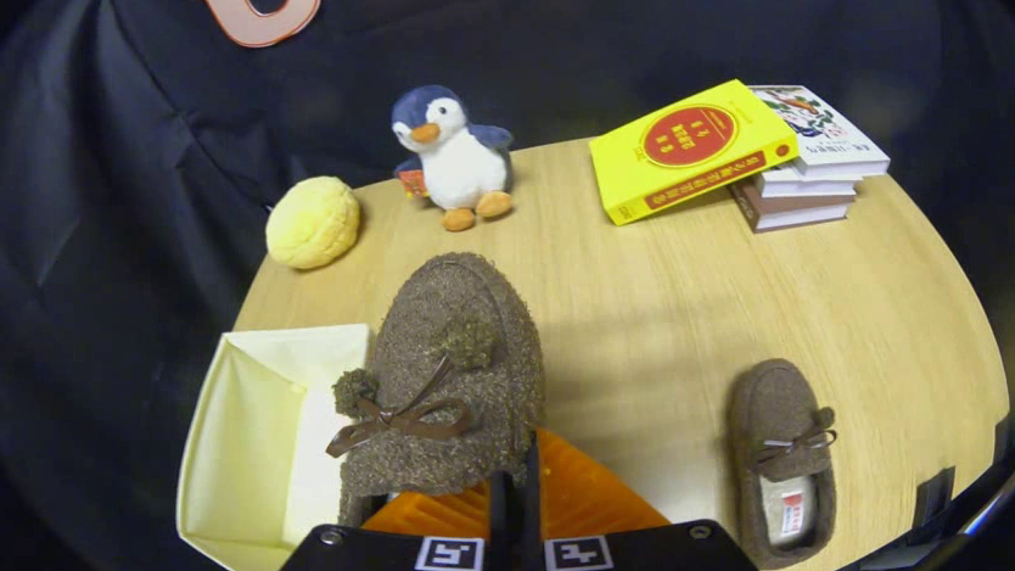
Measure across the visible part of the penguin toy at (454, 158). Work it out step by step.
Actual span ≈ 13.7 cm
Endpoints: (413, 158), (509, 158)
Span in the image = 509 − 413 = 96 px
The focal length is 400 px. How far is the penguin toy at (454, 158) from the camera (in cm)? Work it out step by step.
Distance = focal length × actual span / span in the image = 400 × 13.7 / 96 = 57.1 cm
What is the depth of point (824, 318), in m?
0.34
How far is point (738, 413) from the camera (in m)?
0.28
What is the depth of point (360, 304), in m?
0.52
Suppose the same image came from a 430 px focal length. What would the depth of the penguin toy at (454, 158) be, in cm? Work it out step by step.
Distance = focal length × actual span / span in the image = 430 × 13.7 / 96 = 61.4 cm
